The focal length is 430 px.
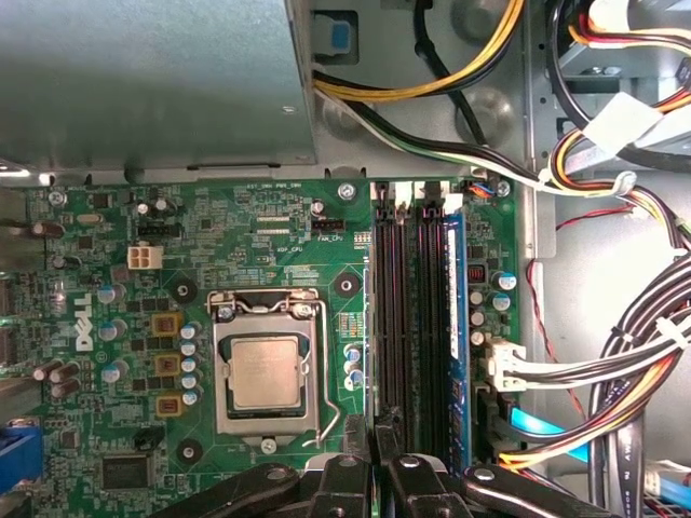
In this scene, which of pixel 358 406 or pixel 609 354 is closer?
pixel 609 354

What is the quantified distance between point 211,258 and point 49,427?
10.9 centimetres

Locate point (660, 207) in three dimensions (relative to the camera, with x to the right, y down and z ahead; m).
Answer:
(0.125, -0.023, 0.167)

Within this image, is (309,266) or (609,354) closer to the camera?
(609,354)

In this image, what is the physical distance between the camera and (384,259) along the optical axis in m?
0.194

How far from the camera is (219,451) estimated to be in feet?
0.648

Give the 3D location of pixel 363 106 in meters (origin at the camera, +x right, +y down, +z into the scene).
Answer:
(0.008, -0.069, 0.187)

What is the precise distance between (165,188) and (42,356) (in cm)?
9.6

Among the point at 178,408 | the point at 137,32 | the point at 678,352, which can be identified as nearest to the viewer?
the point at 137,32

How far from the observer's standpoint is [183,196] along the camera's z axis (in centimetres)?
19.7

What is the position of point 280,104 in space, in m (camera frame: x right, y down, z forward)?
(-0.019, -0.048, 0.126)

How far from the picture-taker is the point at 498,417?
0.178 meters

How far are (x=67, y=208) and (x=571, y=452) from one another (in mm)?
239

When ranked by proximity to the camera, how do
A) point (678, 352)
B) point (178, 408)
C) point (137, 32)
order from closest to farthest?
point (137, 32), point (678, 352), point (178, 408)

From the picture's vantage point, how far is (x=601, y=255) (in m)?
0.216

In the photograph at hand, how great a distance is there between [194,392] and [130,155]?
0.107 meters

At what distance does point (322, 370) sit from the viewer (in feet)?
0.645

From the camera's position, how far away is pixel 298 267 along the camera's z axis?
19.8cm

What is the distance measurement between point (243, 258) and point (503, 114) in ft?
0.475

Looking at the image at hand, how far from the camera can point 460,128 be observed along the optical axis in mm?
211

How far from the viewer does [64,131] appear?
0.145m

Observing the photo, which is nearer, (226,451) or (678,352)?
(678,352)

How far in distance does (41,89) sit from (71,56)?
0.025m
